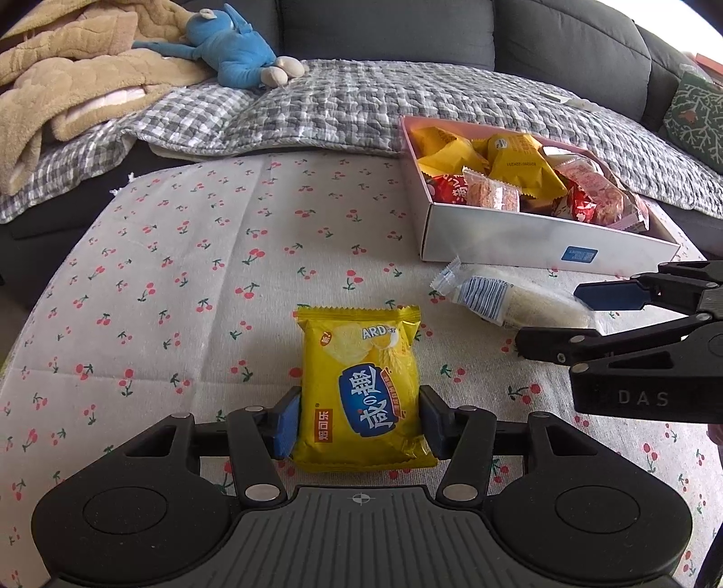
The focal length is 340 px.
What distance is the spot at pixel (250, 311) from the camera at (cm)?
around 20.2 centimetres
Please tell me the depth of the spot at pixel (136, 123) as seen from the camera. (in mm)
around 323 millimetres
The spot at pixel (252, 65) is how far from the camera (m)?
around 0.501 metres
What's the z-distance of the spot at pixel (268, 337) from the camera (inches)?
around 7.5 inches
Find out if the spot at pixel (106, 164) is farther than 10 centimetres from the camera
yep
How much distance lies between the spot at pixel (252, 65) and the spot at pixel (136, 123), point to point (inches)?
around 11.9 inches
